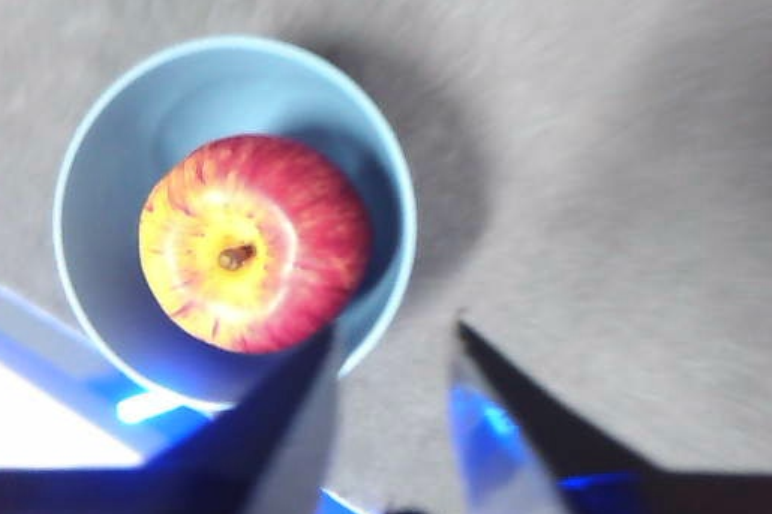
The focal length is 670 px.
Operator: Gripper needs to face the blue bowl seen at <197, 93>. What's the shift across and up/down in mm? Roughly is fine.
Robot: left by 75 mm; up by 21 mm
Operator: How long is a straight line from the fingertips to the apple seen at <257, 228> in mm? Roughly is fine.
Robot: approx. 93 mm
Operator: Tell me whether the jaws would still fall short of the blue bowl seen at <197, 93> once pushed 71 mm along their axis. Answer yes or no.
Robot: yes
